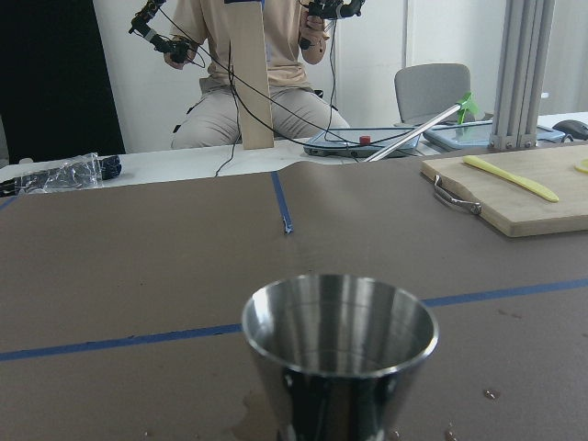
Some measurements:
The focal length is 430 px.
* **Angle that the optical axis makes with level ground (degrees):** 24
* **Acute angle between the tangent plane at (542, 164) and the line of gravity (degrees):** 90
